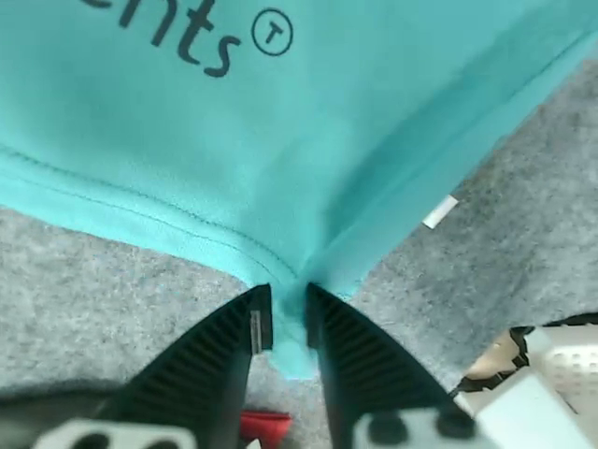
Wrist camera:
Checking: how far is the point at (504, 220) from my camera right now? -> 18.2 centimetres.
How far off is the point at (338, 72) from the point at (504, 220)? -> Looks like 10.1 centimetres.
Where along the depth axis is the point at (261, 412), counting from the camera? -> Roughly 21.7 centimetres from the viewpoint.
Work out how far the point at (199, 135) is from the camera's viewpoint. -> About 13.0 centimetres.
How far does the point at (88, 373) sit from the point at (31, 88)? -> Somewhere around 12.2 centimetres.
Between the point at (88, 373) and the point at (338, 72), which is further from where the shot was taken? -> That's the point at (88, 373).
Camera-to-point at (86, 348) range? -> About 17.6 centimetres from the camera.
